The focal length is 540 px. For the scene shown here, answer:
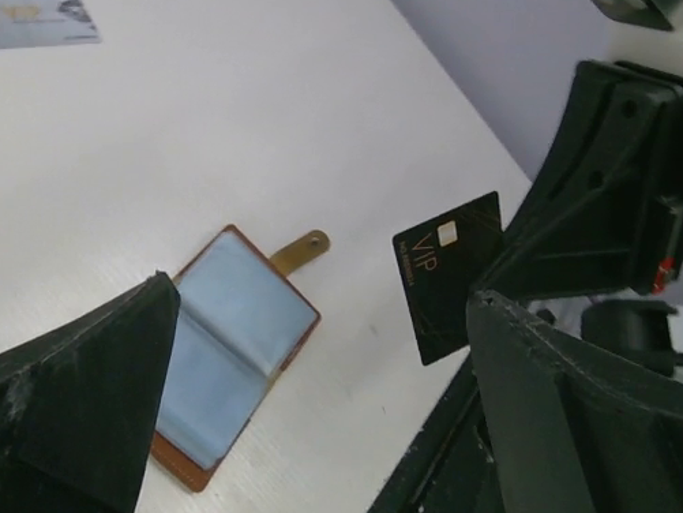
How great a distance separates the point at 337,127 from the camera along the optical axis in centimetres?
55.0

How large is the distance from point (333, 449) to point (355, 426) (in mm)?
28

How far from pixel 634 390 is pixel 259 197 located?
15.73 inches

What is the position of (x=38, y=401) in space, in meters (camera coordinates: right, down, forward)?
(-0.045, 0.022, 0.080)

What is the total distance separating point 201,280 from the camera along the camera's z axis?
38.2cm

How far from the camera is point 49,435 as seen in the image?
8.3 centimetres

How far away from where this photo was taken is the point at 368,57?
63.9 cm

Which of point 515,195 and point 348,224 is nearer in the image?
point 348,224

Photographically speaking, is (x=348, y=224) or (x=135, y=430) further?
(x=348, y=224)

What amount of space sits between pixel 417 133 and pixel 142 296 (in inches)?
21.30

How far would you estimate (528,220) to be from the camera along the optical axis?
0.818 feet

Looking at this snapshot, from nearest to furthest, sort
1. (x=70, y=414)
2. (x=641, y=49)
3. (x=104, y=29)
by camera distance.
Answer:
(x=70, y=414) → (x=641, y=49) → (x=104, y=29)

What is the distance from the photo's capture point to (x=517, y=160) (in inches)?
29.51

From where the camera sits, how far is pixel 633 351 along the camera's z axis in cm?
42.8

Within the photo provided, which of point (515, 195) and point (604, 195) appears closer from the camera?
point (604, 195)

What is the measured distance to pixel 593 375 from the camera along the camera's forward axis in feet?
0.28

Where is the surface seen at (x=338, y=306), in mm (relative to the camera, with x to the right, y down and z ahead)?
(-2, 42, 456)

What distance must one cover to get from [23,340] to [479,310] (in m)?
0.29

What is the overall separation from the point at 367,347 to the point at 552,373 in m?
0.37

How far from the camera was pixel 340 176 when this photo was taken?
0.52 metres

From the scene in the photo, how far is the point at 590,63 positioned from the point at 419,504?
13.44 inches

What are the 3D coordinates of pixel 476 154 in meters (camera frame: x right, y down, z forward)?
(0.176, -0.132, 0.689)

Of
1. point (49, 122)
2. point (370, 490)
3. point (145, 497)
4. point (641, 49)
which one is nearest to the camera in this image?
point (641, 49)
